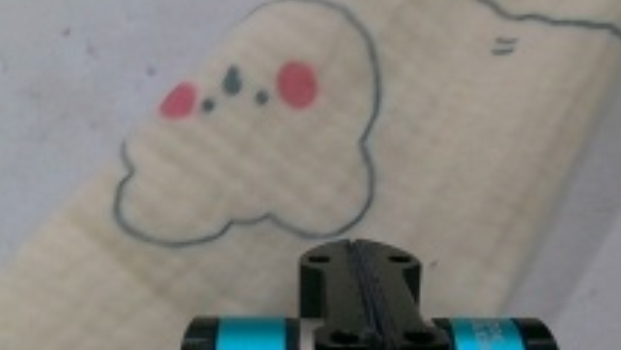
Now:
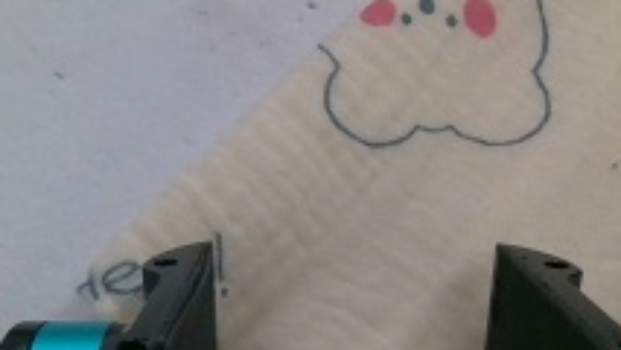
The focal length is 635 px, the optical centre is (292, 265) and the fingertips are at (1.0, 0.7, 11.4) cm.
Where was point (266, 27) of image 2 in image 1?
[101, 104]
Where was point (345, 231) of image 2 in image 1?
[142, 325]
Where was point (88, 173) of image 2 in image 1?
out of view
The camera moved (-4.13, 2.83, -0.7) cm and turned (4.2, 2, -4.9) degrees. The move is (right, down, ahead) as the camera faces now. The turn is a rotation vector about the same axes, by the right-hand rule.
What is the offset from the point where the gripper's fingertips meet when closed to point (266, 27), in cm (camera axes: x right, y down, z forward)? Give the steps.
Match in image 1: (101, 104)
Lens distortion: small
Corrected for the turn = (101, 104) rotated by (-4.2, -2, 4.9) degrees = (92, 135)
Shift in x = 92 - 266 = -174 px
Pixels from centre = 92 - 292 = -200 px
Depth = (focal length · move right - pixels from centre · move ahead) / shift = (635 · (-4.13) - (-200) · (-0.7)) / (-174) = (-2622.55 - 140) / (-174) = -2762.55 / (-174) = 15.9 cm
Right of the camera = (x - centre x) · depth / focal length = (266 - 292) · 15.9 / 635 = -0.7 cm
Down from the camera = (y - centre y) · depth / focal length = (27 - 265) · 15.9 / 635 = -6.0 cm
Offset = (right, down, depth) - fingertips = (-0.7, -6.0, 15.9) - (1.0, 0.7, 11.4) = (-1.7, -6.7, 4.5) cm
Would closing now pinch that exact spot? no
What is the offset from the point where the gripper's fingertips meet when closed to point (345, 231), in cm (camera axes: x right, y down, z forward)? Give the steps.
Match in image 1: (142, 325)
Lens distortion: small
Corrected for the turn = (142, 325) rotated by (-4.2, -2, 4.9) degrees = (110, 359)
Shift in x = 110 - 345 = -235 px
Pixels from centre = 110 - 292 = -182 px
Depth = (focal length · move right - pixels from centre · move ahead) / shift = (635 · (-4.13) - (-182) · (-0.7)) / (-235) = (-2622.55 - 127.4) / (-235) = -2749.95 / (-235) = 11.7 cm
Right of the camera = (x - centre x) · depth / focal length = (345 - 292) · 11.7 / 635 = 1.0 cm
Down from the camera = (y - centre y) · depth / focal length = (231 - 265) · 11.7 / 635 = -0.6 cm
Offset = (right, down, depth) - fingertips = (1.0, -0.6, 11.7) - (1.0, 0.7, 11.4) = (0.0, -1.3, 0.3) cm
Would closing now pinch that exact spot? maybe
